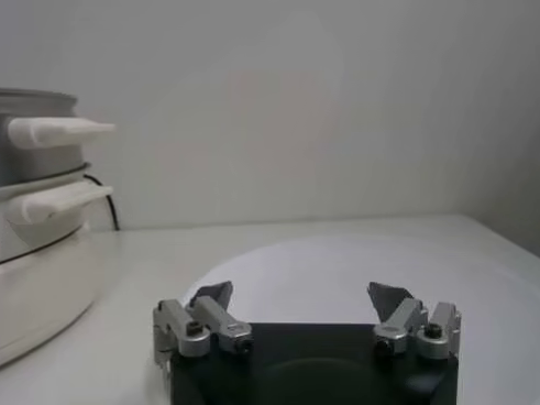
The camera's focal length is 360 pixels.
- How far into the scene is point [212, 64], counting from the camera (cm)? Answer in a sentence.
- Along the camera's viewing axis, point [212, 64] is 60.6 centimeters out.
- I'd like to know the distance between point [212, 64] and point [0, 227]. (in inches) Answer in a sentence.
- The actual distance between point [212, 64] and point [0, 227] is close to 16.5 inches.
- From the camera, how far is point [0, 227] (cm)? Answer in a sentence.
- Point [0, 227] appears at a camera distance of 29.0 centimeters.
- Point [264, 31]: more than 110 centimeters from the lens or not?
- No.
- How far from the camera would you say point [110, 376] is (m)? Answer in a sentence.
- The range from the camera to point [110, 376] is 0.289 meters.
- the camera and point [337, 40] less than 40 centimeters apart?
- No.
